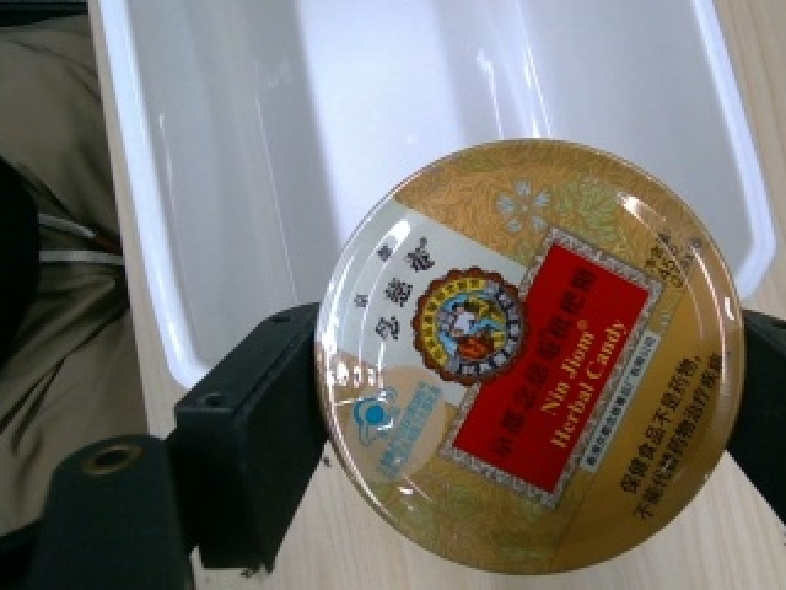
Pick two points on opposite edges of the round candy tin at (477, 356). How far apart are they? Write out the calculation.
Actual span ≈ 6.6 cm
Endpoints: (318, 356), (743, 356)
Span in pixels = 743 - 318 = 425 px
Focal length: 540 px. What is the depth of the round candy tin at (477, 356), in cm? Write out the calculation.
Distance from the camera = focal length * actual span / span in pixels = 540 * 6.6 / 425 = 8.4 cm
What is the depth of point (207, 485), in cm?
6.7
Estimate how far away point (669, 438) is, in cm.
8.3
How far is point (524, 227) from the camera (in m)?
0.081
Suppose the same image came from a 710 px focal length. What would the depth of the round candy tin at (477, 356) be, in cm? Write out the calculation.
Distance from the camera = focal length * actual span / span in pixels = 710 * 6.6 / 425 = 11.0 cm
